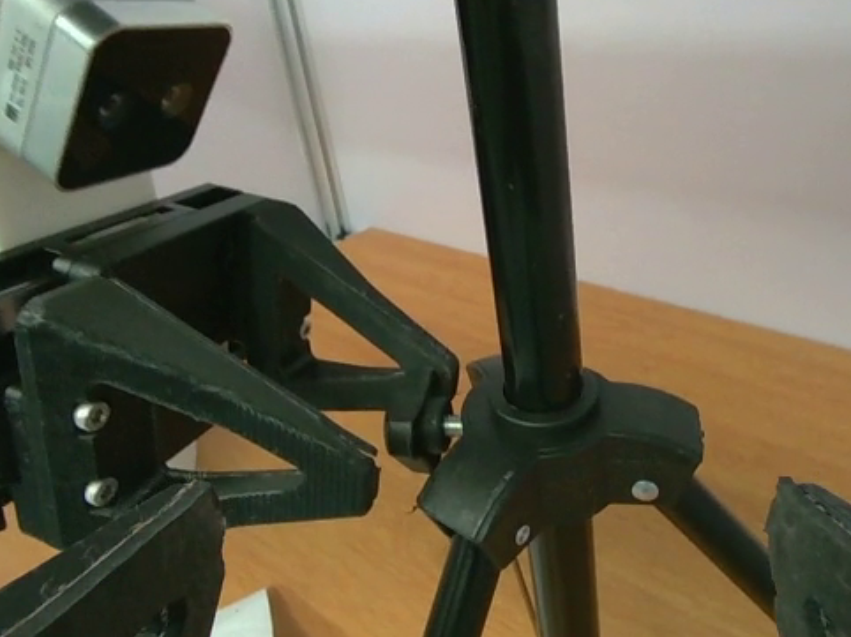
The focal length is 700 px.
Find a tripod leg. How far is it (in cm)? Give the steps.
Location: (468, 579)
Endpoints: (430, 619), (481, 634)
Size in the image = sqrt((481 - 430)^2 + (634 - 619)^2) = 53 px
Real size: about 1.2 cm
Depth = focal length * real size / size in the image = 700 * 1.2 / 53 = 15.8 cm
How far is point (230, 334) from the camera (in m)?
0.215
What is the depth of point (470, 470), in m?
0.154
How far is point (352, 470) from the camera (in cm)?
14.9
